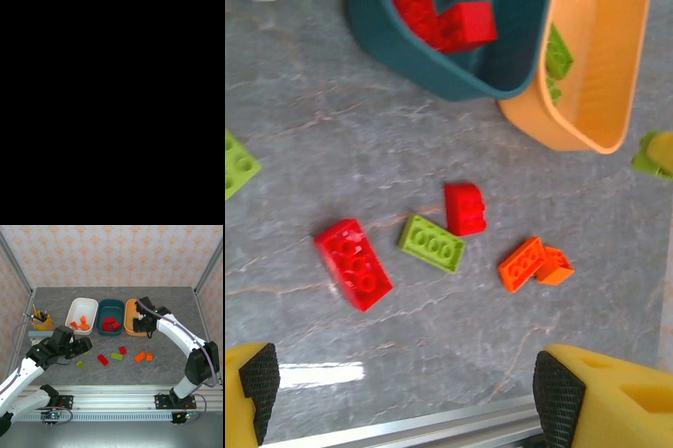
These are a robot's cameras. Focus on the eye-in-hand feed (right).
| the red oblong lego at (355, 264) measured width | 1.4 in |
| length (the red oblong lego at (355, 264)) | 2.6 in |
